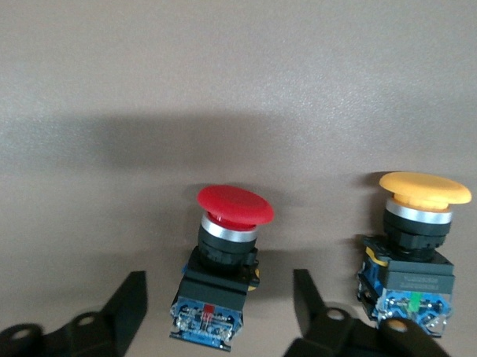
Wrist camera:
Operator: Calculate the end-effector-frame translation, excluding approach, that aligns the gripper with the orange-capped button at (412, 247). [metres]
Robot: right by 0.093; up by 0.025
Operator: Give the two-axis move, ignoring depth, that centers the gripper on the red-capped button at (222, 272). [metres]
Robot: right by 0.002; up by 0.011
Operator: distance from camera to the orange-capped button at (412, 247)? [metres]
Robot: 0.143
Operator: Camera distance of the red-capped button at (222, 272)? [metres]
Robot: 0.150
